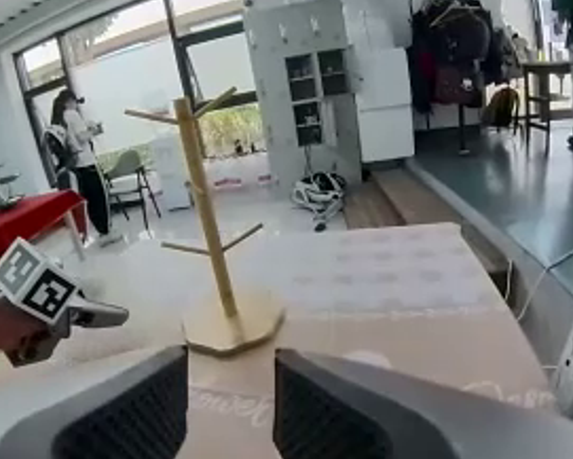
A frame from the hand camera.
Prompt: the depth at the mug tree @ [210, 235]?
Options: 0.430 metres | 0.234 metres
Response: 0.430 metres

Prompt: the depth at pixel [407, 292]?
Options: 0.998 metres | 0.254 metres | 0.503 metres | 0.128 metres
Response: 0.503 metres

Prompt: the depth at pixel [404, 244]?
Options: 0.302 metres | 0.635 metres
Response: 0.635 metres

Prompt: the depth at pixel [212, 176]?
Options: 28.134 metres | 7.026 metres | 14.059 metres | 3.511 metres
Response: 3.511 metres

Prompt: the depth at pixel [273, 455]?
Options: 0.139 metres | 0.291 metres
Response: 0.291 metres

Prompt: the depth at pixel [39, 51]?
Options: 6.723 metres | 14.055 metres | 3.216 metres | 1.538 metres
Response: 3.216 metres

